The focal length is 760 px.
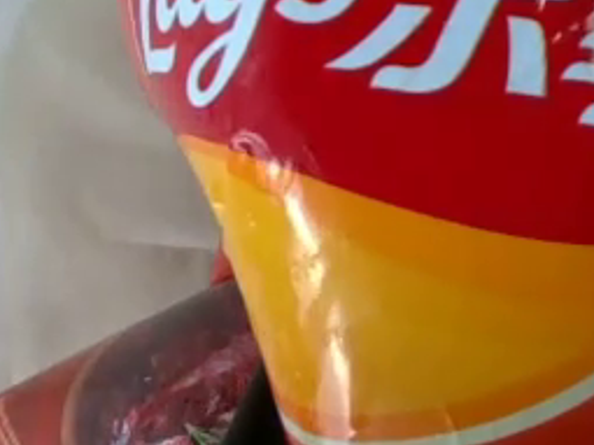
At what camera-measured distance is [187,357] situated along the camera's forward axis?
11.0cm

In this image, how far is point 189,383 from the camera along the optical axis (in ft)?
0.347

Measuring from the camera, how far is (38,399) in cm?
12.9

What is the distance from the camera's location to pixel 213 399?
4.02 inches
